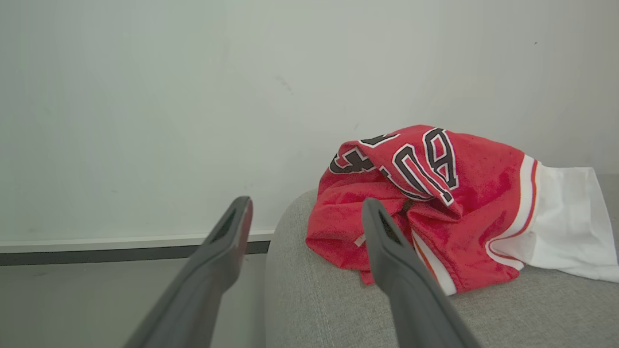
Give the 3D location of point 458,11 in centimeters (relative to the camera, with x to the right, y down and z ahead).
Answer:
(27.6, -30.3, 52.4)

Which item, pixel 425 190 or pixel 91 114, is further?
pixel 91 114

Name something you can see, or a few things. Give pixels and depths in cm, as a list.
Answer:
- jersey (432, 188): 21.8 cm
- dark baseboard (87, 255): 63.3 cm

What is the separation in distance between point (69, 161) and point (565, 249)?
75.5 cm

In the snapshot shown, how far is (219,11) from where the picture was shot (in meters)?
0.470

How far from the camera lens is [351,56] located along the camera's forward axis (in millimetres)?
536

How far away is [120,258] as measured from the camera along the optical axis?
650 mm

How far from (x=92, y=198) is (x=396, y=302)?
0.696 meters

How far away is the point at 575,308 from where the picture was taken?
19.7 cm

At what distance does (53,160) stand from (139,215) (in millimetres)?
189

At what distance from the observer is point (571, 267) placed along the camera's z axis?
223 millimetres

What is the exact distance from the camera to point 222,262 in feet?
0.263

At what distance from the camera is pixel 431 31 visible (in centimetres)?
53.4

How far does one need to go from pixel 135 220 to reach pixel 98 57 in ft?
1.105

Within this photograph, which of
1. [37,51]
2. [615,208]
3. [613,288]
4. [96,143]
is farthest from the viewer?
[96,143]

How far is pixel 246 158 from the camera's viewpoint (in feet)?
1.960

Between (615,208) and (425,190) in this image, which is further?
(615,208)

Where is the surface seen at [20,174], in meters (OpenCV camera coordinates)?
(-0.566, -0.001, 0.529)
